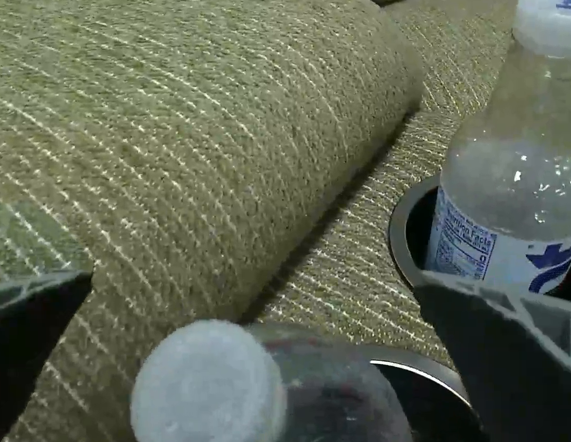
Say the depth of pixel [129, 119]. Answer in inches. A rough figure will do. 7
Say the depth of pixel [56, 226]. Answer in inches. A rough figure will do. 6
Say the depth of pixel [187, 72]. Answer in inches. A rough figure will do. 8
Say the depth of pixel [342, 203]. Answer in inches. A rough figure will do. 11
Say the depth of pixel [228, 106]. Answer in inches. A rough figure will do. 8
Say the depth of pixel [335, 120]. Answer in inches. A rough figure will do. 9
